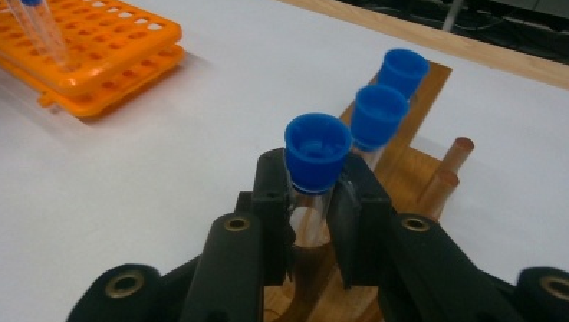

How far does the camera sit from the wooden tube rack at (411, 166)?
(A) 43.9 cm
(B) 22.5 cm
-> (B) 22.5 cm
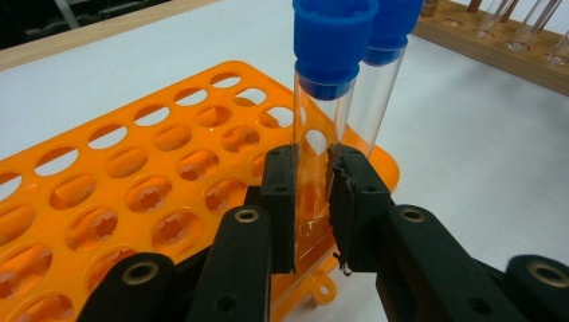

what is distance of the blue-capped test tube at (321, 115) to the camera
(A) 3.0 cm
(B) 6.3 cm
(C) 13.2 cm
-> (B) 6.3 cm
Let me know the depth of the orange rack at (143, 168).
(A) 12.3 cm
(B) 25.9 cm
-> (A) 12.3 cm
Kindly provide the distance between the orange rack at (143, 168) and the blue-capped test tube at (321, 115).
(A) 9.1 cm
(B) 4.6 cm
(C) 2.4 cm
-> (A) 9.1 cm
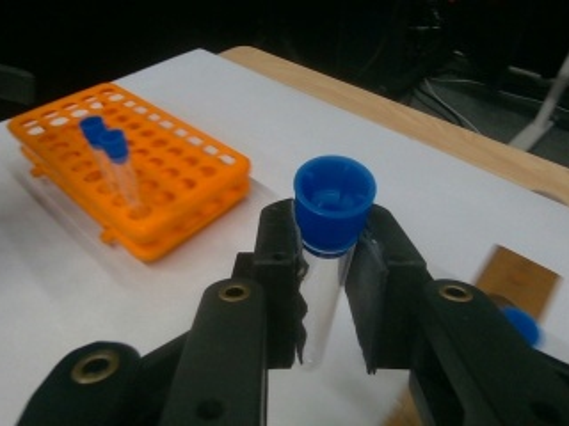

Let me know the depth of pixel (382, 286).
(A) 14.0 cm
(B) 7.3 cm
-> (B) 7.3 cm
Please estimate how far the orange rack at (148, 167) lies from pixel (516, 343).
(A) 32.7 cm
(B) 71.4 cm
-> (A) 32.7 cm
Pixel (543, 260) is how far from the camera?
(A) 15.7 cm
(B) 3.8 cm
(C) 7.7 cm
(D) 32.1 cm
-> (D) 32.1 cm
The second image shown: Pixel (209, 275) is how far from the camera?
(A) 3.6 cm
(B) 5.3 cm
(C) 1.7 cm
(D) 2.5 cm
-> (B) 5.3 cm
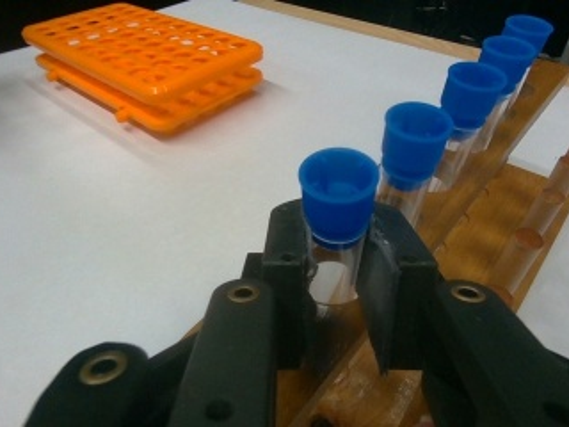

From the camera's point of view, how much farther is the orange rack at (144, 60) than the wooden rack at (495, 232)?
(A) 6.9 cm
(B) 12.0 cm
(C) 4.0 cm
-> (B) 12.0 cm
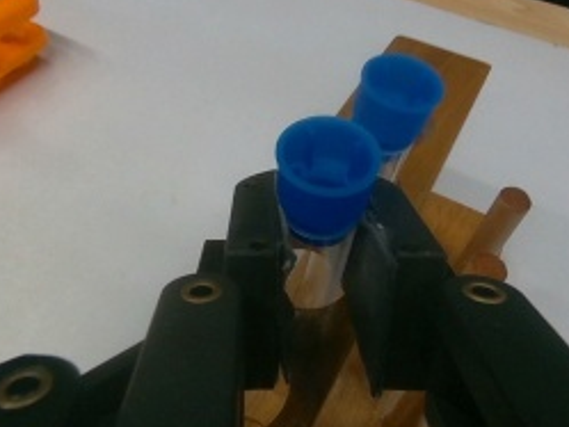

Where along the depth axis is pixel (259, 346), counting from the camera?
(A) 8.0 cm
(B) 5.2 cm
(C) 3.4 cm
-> (A) 8.0 cm
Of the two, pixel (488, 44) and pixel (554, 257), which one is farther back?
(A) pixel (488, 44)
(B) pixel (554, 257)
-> (A) pixel (488, 44)
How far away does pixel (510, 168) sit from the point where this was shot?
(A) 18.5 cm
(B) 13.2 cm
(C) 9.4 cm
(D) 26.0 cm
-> (D) 26.0 cm
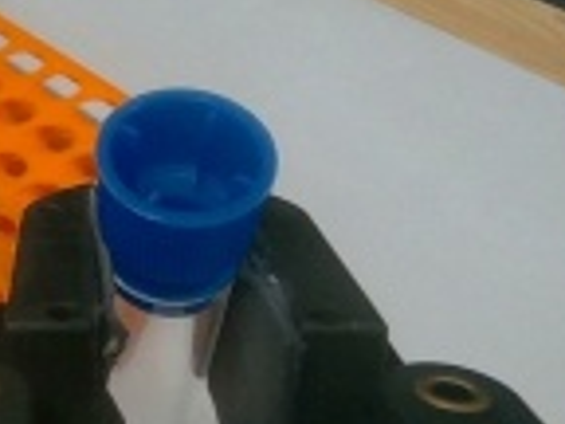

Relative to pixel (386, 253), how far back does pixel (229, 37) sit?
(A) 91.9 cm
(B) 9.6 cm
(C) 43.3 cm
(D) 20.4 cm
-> (B) 9.6 cm
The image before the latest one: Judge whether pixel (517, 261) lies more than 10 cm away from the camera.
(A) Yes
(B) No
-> (A) Yes
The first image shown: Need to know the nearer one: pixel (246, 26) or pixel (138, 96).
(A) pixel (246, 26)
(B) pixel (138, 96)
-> (B) pixel (138, 96)
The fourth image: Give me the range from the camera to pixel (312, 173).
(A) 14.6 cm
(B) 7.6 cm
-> (B) 7.6 cm
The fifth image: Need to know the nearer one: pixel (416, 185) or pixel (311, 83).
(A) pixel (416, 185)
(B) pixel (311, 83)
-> (A) pixel (416, 185)
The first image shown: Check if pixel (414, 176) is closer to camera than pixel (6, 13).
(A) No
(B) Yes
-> (B) Yes
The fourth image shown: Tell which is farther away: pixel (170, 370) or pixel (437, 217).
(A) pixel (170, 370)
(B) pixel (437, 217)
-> (B) pixel (437, 217)
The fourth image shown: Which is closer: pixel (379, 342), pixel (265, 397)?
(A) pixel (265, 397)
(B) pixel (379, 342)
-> (A) pixel (265, 397)
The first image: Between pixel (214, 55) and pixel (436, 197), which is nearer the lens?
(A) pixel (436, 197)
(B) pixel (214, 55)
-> (A) pixel (436, 197)
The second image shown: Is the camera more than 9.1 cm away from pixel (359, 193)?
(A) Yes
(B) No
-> (B) No
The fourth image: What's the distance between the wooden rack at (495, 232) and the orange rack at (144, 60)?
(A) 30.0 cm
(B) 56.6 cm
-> (A) 30.0 cm
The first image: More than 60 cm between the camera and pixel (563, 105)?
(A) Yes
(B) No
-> (B) No
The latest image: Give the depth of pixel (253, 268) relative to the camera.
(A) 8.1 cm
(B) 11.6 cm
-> (A) 8.1 cm
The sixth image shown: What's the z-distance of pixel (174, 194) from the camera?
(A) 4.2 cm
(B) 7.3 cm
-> (B) 7.3 cm
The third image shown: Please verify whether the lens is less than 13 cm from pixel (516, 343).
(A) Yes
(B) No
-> (A) Yes
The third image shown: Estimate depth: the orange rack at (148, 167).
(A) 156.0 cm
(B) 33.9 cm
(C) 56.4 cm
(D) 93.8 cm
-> (B) 33.9 cm
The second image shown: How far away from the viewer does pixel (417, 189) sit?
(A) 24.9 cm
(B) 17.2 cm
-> (B) 17.2 cm
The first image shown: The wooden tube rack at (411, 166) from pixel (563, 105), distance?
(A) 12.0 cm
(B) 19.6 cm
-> (B) 19.6 cm
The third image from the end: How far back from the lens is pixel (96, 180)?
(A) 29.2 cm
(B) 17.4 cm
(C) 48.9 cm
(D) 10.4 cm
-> (A) 29.2 cm
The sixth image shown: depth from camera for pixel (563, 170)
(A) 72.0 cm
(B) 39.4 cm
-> (B) 39.4 cm
